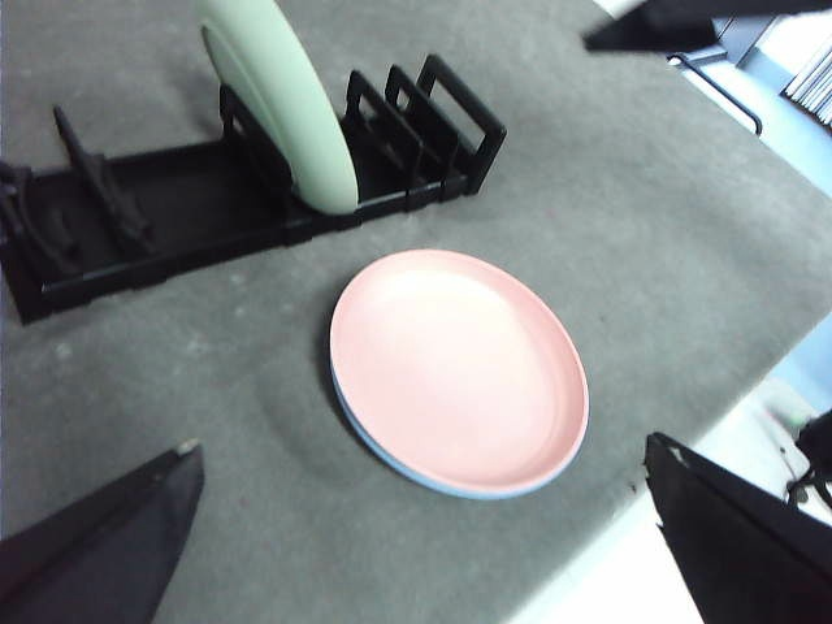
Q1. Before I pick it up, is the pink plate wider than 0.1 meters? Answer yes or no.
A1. yes

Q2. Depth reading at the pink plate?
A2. 0.454 meters

